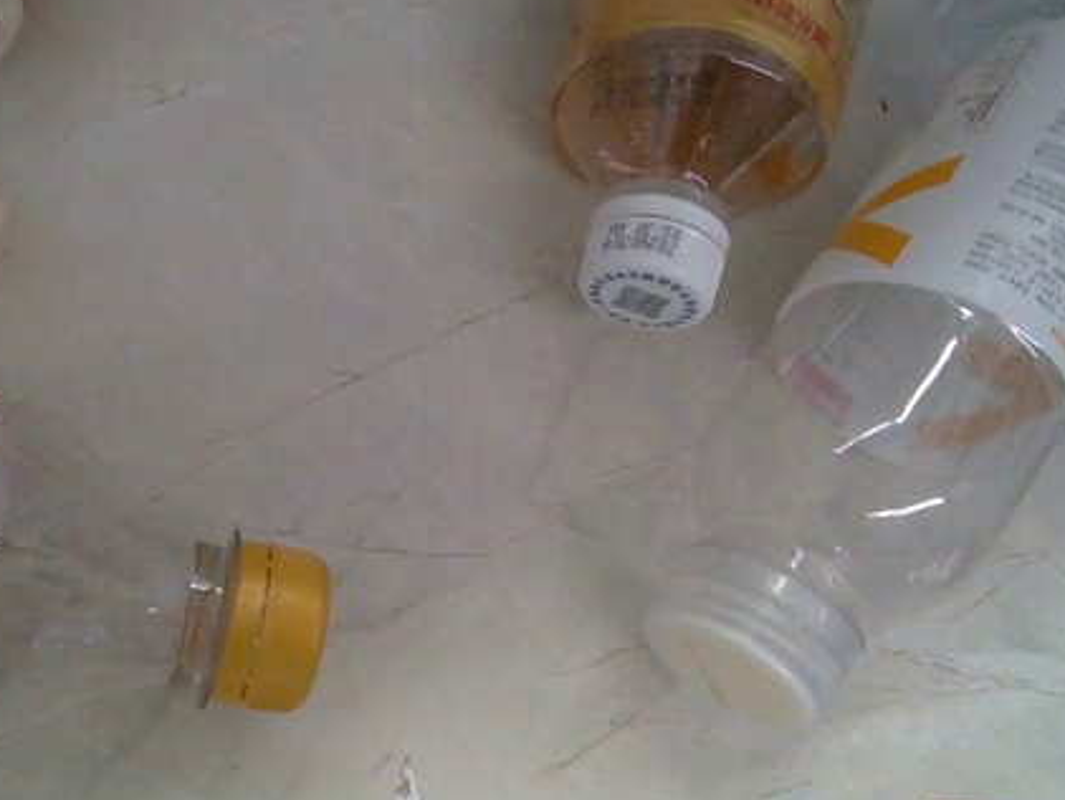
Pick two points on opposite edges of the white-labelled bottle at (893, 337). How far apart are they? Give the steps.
Actual size ≈ 6.2 cm
Edges: (801, 279), (1055, 441)
Apparent size = sqrt((1055 - 801)^2 + (441 - 279)^2) = 301 px
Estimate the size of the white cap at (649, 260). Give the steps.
Actual size ≈ 2.8 cm
Edges: (588, 245), (718, 277)
Apparent size = sqrt((718 - 588)^2 + (277 - 245)^2) = 134 px
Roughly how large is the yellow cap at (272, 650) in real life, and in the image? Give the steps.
Actual size ≈ 2.9 cm
Edges: (262, 710), (290, 548)
Apparent size = sqrt((290 - 262)^2 + (710 - 548)^2) = 164 px
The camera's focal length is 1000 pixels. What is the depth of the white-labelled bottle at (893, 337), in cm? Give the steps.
Distance = focal length * actual size / apparent size = 1000 * 6.2 / 301 = 20.6 cm
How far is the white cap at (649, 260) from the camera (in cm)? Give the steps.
Distance = focal length * actual size / apparent size = 1000 * 2.8 / 134 = 20.9 cm
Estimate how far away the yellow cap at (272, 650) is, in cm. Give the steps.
Distance = focal length * actual size / apparent size = 1000 * 2.9 / 164 = 17.7 cm
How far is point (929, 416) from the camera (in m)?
0.20
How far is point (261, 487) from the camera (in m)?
0.22
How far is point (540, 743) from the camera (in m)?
0.22
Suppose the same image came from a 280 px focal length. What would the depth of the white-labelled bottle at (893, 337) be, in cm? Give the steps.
Distance = focal length * actual size / apparent size = 280 * 6.2 / 301 = 5.8 cm
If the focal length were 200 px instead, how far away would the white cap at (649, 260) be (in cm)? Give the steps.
Distance = focal length * actual size / apparent size = 200 * 2.8 / 134 = 4.2 cm
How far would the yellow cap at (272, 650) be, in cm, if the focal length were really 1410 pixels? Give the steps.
Distance = focal length * actual size / apparent size = 1410 * 2.9 / 164 = 24.9 cm
